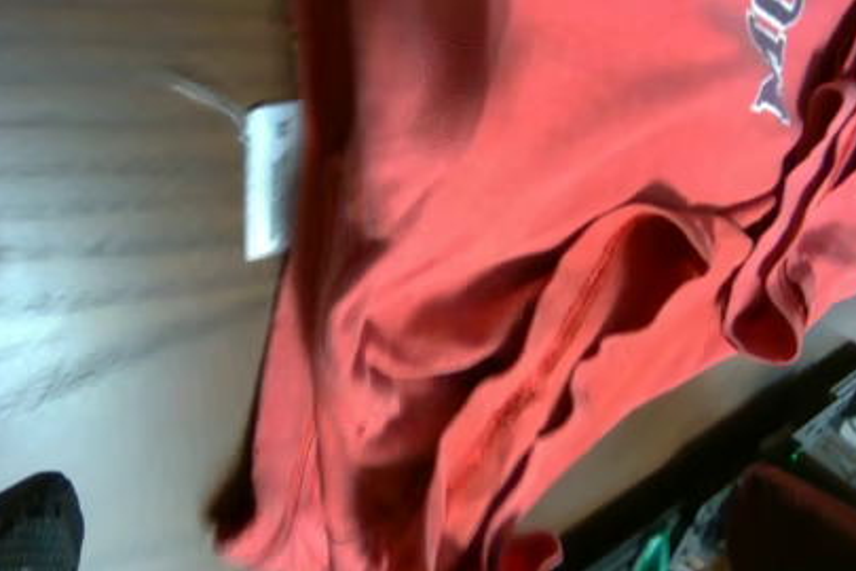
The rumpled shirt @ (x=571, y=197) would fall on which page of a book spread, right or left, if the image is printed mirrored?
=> Left
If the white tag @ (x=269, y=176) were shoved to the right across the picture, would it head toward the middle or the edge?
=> The middle
